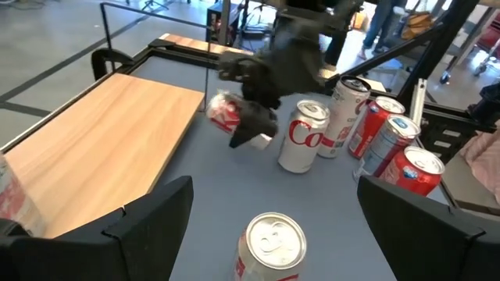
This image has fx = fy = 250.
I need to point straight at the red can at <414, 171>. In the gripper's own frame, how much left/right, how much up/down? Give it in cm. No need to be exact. The in-plane displacement from the gripper axis to the red can at <414, 171> amounts to 21 centimeters to the right and 10 centimeters down.
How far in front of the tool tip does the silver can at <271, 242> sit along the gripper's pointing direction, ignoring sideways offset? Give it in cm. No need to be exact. 8 centimeters ahead.
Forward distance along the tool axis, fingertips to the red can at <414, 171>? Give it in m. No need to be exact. 0.22 meters forward.
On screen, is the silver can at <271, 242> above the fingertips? No.
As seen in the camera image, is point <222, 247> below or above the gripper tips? Point <222, 247> appears below the gripper tips in the camera image.
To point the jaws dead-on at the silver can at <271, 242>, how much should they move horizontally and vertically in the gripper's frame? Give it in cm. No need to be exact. It's 1 centimeter to the right and 10 centimeters down.
